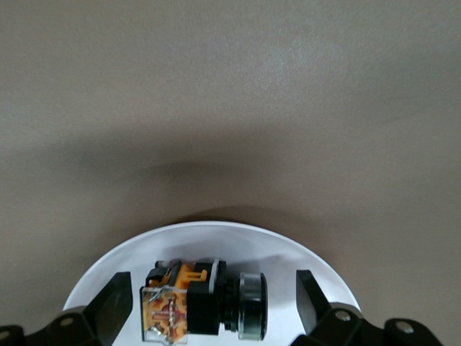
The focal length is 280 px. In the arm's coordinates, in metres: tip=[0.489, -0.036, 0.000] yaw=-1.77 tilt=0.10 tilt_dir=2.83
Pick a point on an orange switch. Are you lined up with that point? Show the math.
Orange switch: pixel (205, 303)
Spot straight below the gripper: (213, 275)
Gap right in the image: about -0.002 m
Gap up in the image: about -0.005 m
Image right, in the arm's axes = (cos(yaw), sin(yaw)) = (cos(-1.77), sin(-1.77)) = (-0.198, -0.980)
Image up, in the arm's axes = (-sin(yaw), cos(yaw)) = (0.980, -0.198)
Move = gap right * image right + gap up * image up = -0.002 * (-0.198, -0.980) + (-0.005) * (0.980, -0.198) = (-0.005, 0.003) m
Goal = tip + move = (0.489, -0.036) + (-0.005, 0.003) = (0.484, -0.033) m
Length of the move = sqrt((-0.005)^2 + 0.003^2) = 0.006 m
Lined up (within 0.02 m)? 0.006 < 0.02, so yes
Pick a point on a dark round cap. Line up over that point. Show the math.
Dark round cap: pixel (252, 306)
Spot straight below the gripper: (213, 275)
Gap right in the image: about 0.022 m
Gap up in the image: about -0.007 m
Image right, in the arm's axes = (cos(yaw), sin(yaw)) = (cos(-1.77), sin(-1.77)) = (-0.198, -0.980)
Image up, in the arm's axes = (-sin(yaw), cos(yaw)) = (0.980, -0.198)
Move = gap right * image right + gap up * image up = 0.022 * (-0.198, -0.980) + (-0.007) * (0.980, -0.198) = (-0.011, -0.020) m
Goal = tip + move = (0.489, -0.036) + (-0.011, -0.020) = (0.478, -0.056) m
Length of the move = sqrt((-0.011)^2 + (-0.020)^2) = 0.023 m
Lined up to begin with (within 0.02 m)? 0.023 >= 0.02, so no
